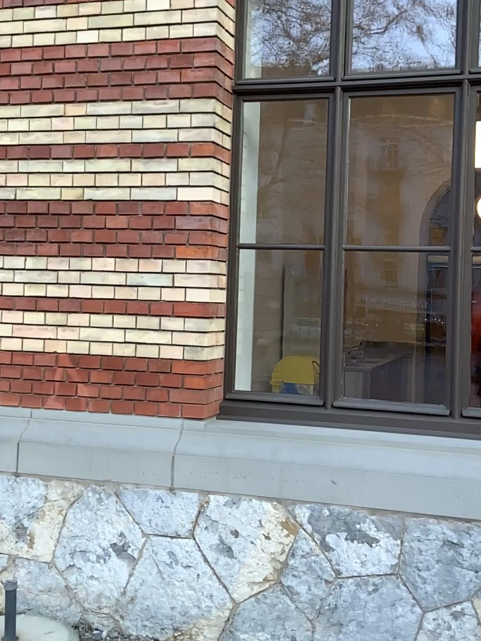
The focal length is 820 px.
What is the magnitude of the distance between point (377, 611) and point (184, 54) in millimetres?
2714

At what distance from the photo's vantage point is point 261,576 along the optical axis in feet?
12.3

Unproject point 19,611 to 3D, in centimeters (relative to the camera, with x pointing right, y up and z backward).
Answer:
(-104, -136, -398)

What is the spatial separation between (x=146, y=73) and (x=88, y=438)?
1807 millimetres

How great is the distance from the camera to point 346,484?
142 inches

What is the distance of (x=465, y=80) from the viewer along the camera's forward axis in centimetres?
372

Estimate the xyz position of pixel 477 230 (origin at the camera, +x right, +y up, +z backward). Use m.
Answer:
(1.11, 0.42, -3.76)

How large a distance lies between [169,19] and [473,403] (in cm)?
235

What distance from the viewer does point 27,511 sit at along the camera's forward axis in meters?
4.14

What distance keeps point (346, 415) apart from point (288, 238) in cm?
109

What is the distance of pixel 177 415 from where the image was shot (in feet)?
13.0

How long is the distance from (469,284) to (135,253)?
162 cm

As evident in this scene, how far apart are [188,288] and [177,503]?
3.30ft

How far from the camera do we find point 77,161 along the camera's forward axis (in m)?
4.12

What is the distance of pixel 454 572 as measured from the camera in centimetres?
346

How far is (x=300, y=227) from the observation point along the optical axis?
4.45 meters

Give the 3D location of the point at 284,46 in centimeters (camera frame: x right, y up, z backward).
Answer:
(24, 151, -441)

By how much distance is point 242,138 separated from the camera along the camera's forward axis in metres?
4.42
